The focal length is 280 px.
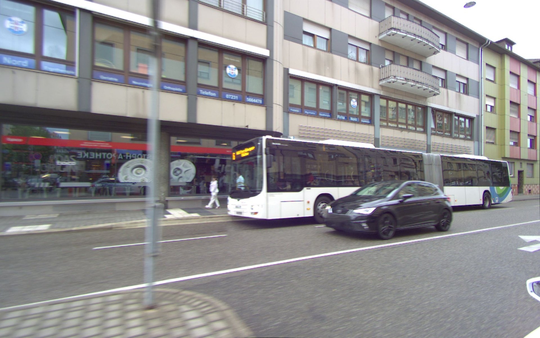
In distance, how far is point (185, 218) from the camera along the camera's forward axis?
32.7 ft

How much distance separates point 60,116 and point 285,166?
801 centimetres

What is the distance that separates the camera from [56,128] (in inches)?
395

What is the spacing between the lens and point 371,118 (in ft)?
60.3

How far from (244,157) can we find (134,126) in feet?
16.4

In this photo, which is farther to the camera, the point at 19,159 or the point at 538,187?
the point at 538,187

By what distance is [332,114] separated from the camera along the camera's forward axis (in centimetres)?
1671

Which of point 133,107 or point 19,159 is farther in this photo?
point 19,159

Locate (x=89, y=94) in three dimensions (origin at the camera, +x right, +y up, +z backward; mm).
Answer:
(-6199, 2482, -9376)

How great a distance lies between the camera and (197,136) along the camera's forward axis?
1254 centimetres

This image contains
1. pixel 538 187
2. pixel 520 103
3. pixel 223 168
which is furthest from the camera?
pixel 538 187

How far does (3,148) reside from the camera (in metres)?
9.25

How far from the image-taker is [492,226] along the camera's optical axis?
901cm

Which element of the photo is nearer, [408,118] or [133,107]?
[133,107]

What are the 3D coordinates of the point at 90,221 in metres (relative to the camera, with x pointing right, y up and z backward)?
(-6.12, -1.64, -9.36)

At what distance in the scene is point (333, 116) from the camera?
1663 centimetres

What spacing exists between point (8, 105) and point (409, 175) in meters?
14.7

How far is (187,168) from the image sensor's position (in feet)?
40.8

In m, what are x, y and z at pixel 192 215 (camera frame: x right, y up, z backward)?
(-3.02, -1.63, -10.48)

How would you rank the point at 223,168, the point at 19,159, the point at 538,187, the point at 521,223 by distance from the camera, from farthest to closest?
the point at 538,187 → the point at 19,159 → the point at 223,168 → the point at 521,223

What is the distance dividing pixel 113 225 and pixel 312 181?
21.9ft

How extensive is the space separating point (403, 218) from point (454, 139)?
21.0 m

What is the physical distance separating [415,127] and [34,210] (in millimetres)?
23265
